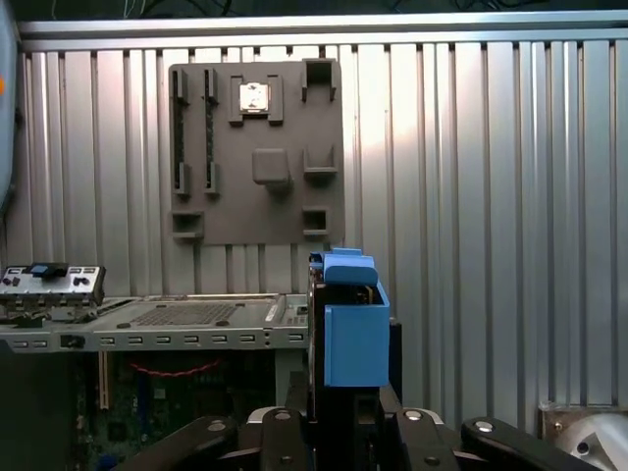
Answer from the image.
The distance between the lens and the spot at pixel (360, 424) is 0.116 meters.
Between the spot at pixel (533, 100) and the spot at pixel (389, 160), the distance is 0.195 meters.
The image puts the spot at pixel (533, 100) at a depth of 0.477 meters.
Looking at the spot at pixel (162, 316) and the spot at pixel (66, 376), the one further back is the spot at pixel (66, 376).
